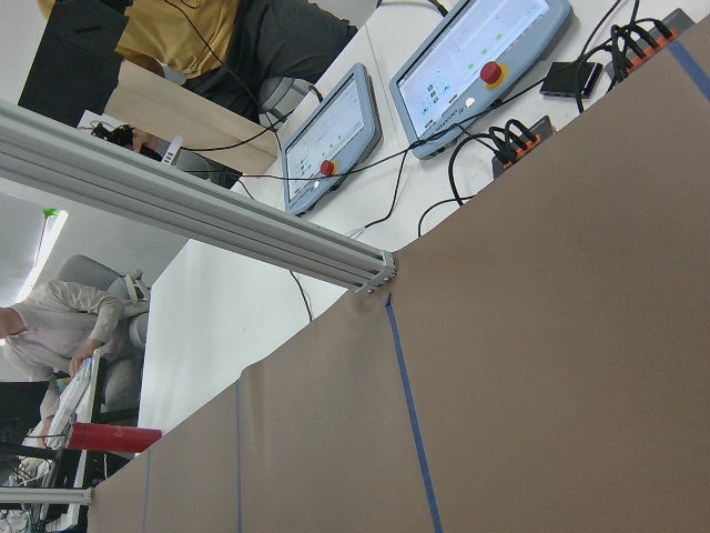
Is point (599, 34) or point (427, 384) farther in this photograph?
point (599, 34)

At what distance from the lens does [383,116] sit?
980 millimetres

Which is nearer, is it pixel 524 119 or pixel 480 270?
pixel 480 270

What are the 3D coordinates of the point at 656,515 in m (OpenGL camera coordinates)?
(0.220, -0.184, -0.374)

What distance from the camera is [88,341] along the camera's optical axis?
2396mm

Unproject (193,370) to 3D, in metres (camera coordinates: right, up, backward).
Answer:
(-0.426, -0.276, -1.342)

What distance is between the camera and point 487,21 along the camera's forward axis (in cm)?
78.0

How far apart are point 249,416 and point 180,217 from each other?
17.92 inches

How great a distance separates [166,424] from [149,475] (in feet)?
0.87

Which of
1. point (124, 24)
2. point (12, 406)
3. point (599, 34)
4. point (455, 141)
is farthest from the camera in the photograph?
point (12, 406)

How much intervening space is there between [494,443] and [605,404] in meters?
0.12

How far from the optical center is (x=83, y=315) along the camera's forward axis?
2490mm

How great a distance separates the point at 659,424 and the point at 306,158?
876 mm

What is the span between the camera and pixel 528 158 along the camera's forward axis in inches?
21.74

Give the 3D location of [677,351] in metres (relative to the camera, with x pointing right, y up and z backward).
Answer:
(0.246, -0.066, -0.393)

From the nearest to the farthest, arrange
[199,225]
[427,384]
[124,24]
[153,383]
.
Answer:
1. [199,225]
2. [427,384]
3. [124,24]
4. [153,383]

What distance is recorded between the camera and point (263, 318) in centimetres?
113.1

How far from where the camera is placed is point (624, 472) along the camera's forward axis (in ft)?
1.31

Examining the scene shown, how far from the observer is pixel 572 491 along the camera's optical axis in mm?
424

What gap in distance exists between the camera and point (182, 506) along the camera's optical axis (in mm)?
958

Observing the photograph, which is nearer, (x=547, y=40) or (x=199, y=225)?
(x=199, y=225)

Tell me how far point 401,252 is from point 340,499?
317 millimetres

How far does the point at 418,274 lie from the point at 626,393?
0.28 meters
